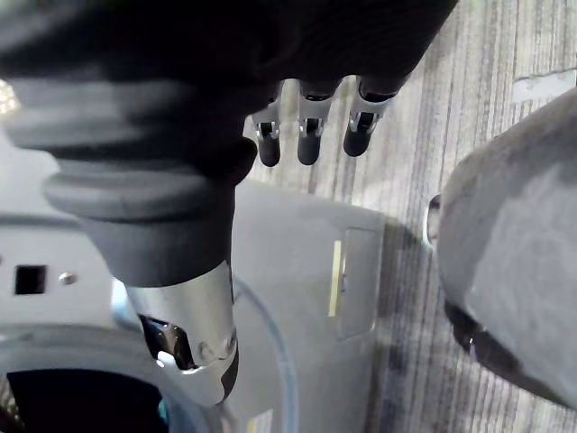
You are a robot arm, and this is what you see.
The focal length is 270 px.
- Under 5 centimeters from the camera, point (417,36)? True or false?
- False
- Under 30 centimeters from the camera, point (22,307)? True or false?
- True
- Under 12 centimeters from the camera, point (215,138)? True or false?
- True
- Under 4.3 centimeters from the camera, point (191,299)? True or false?
- False
- Under 10 centimeters from the camera, point (116,363)? True or false?
- False
- Under 4 centimeters from the camera, point (187,239)? True or false?
- False
- At what distance from the camera does point (156,347) appear? Tell me briefly.
- I'd estimate 7.3 centimeters.
